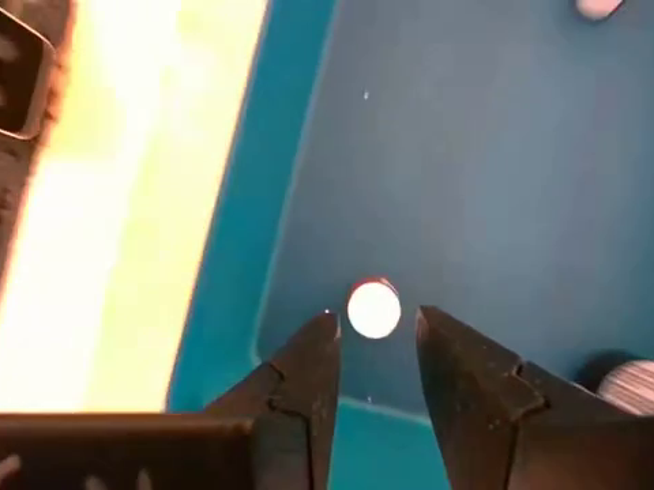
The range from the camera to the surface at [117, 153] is 19 centimeters.
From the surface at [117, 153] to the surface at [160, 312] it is 7 centimeters.
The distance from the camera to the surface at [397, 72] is 18 centimeters.
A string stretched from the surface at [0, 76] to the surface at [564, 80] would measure 22 centimeters.
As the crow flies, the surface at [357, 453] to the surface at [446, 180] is 12 centimeters.
